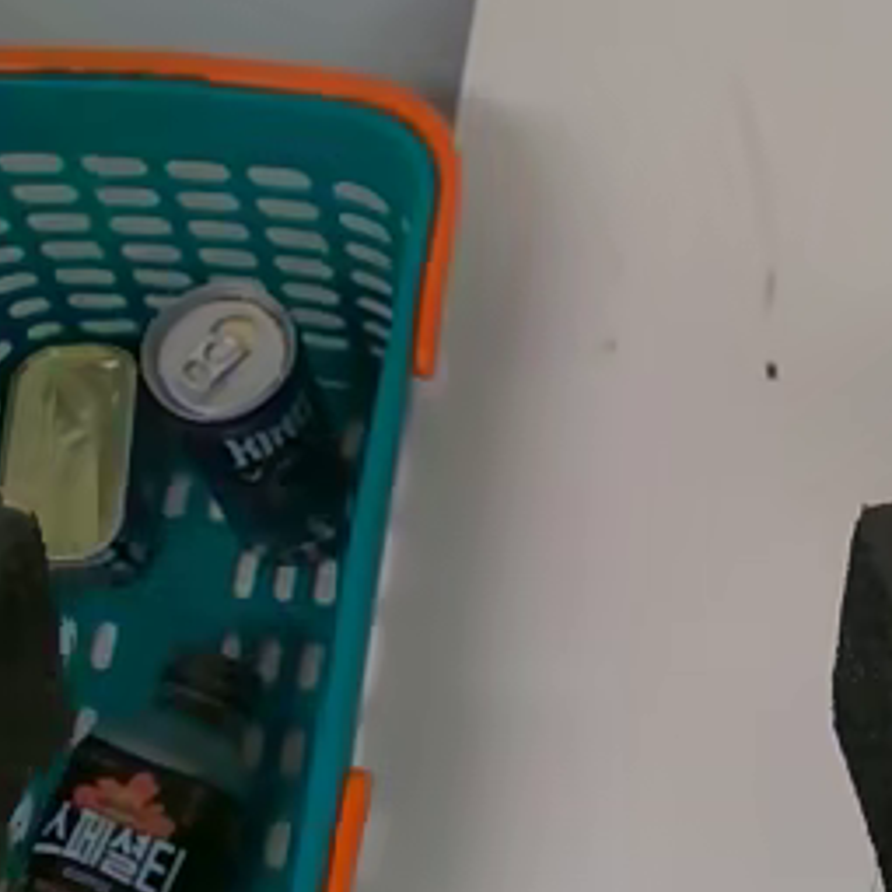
Prompt: Could the gripper sweep through the whole right half of the photo and hit the bottle @ (x=131, y=851)?
Response: no

Prompt: Which side of the bottle @ (x=131, y=851) would you tap to send it away from the middle of the picture, left or right?
Response: right

